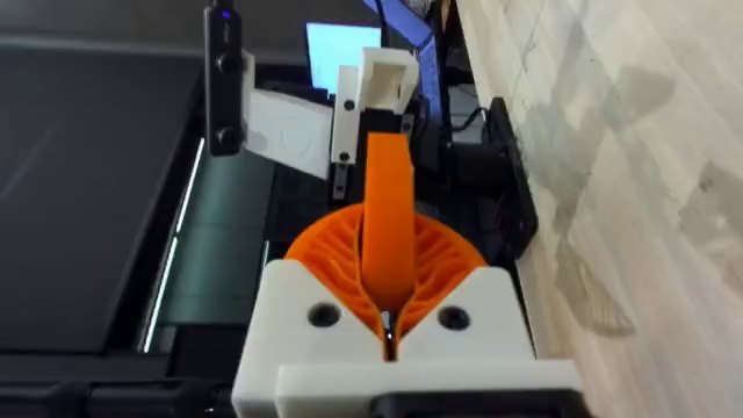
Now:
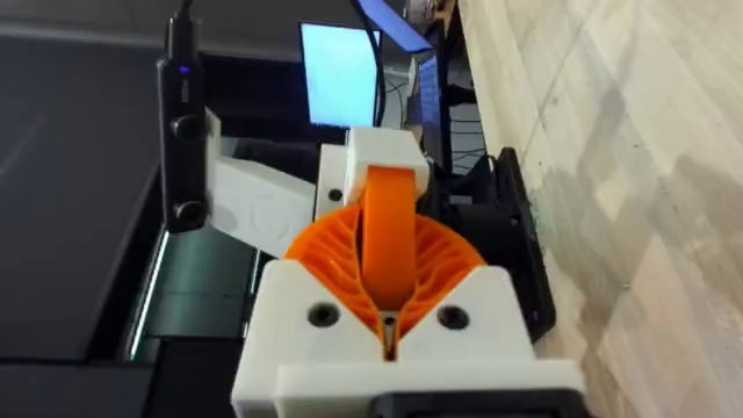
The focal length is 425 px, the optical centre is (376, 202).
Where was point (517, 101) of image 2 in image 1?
[504, 57]
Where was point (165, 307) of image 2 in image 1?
[177, 304]
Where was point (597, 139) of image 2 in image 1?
[565, 67]
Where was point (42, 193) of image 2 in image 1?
[57, 193]
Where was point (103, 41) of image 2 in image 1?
[113, 47]
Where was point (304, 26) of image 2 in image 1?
[309, 26]
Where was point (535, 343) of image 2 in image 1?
[522, 255]
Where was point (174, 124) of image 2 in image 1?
[218, 61]
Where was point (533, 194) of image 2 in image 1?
[518, 130]
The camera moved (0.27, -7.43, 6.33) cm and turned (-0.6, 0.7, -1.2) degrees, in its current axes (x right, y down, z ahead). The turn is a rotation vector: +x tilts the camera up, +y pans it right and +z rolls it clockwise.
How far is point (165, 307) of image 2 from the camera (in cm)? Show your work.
In image 1: (177, 304)
Lens distortion: small
Without the rotation = (177, 304) rotated by (0.6, -0.7, 1.2) degrees = (169, 296)
Shift in y = 296 - 307 = -11 px
Pixels from centre = 296 - 202 = 94 px
Depth = (focal length × move down - pixels from centre × move ahead) / shift = (425 × (-7.43) - 94 × 6.33) / (-11) = (-3157.75 - 595.02) / (-11) = -3752.77 / (-11) = 341.2 cm
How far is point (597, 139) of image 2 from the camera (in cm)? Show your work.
In image 1: (565, 67)
Lens distortion: small
Without the rotation = (565, 67) rotated by (0.6, -0.7, 1.2) degrees = (562, 67)
Shift in y = 67 - 139 = -72 px
Pixels from centre = 67 - 202 = -135 px
Depth = (focal length × move down - pixels from centre × move ahead) / shift = (425 × (-7.43) - (-135) × 6.33) / (-72) = (-3157.75 - (-854.55)) / (-72) = -2303.2 / (-72) = 32.0 cm
